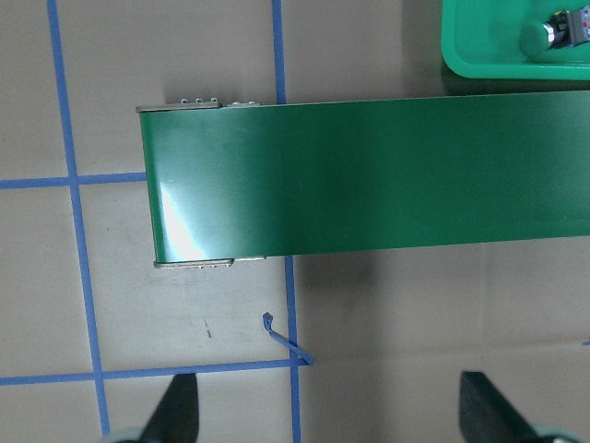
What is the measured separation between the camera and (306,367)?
53.3cm

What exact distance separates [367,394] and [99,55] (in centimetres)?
51.0

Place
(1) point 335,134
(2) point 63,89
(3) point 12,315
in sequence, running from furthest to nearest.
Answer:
1. (3) point 12,315
2. (2) point 63,89
3. (1) point 335,134

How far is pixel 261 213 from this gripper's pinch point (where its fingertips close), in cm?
27.9

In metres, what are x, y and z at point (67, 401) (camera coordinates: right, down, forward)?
(-0.286, 0.223, 0.525)

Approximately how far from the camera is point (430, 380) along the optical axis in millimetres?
545

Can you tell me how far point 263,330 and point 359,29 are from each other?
0.368 meters

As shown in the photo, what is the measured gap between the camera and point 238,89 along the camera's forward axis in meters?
0.477

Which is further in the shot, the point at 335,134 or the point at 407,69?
the point at 407,69

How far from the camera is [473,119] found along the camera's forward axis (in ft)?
1.387

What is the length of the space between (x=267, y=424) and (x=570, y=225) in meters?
0.423

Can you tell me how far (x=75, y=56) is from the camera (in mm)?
463

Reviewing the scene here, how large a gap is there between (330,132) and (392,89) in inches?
4.72

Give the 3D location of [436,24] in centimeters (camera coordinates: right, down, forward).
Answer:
(15.4, -22.0, 47.7)

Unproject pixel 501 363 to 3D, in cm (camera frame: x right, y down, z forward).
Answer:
(25.9, 18.2, 54.6)

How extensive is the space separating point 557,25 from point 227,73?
36.0 centimetres

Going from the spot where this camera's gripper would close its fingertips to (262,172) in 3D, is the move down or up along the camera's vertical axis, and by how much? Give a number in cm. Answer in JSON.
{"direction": "up", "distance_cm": 10.7}

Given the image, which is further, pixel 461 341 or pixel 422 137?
pixel 461 341

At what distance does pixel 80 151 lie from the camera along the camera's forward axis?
478 millimetres

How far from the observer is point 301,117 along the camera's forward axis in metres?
0.413

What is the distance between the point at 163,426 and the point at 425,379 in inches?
19.66

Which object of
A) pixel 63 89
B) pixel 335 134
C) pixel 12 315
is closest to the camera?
pixel 335 134

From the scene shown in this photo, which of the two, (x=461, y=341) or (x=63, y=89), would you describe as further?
(x=461, y=341)

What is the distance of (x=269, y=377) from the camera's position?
1.750ft

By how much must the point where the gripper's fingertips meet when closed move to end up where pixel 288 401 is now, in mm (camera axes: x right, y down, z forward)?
(-26, 169, 379)

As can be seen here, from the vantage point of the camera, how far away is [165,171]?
417 mm

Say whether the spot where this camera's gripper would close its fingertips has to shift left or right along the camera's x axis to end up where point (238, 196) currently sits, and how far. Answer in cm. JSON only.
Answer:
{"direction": "left", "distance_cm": 7.2}
